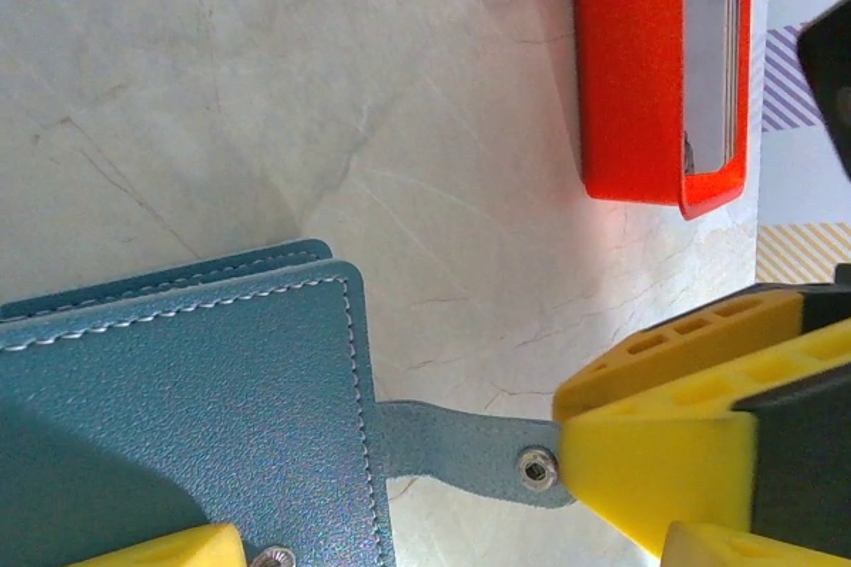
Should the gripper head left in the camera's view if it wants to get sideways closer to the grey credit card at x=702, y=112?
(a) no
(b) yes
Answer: a
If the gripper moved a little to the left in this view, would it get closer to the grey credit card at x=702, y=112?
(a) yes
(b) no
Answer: b
